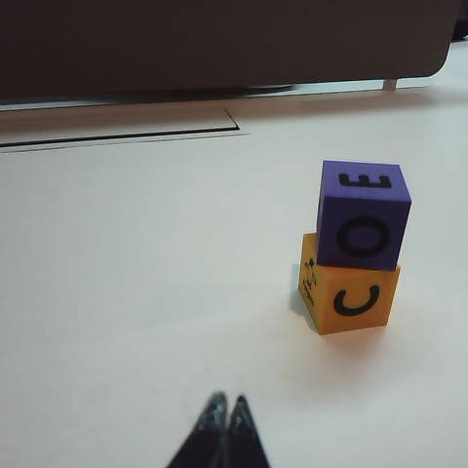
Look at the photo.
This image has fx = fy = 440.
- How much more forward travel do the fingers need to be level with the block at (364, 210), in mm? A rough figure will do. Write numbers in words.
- one hundred sixty-nine millimetres
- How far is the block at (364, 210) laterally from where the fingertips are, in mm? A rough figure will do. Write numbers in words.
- sixty millimetres right
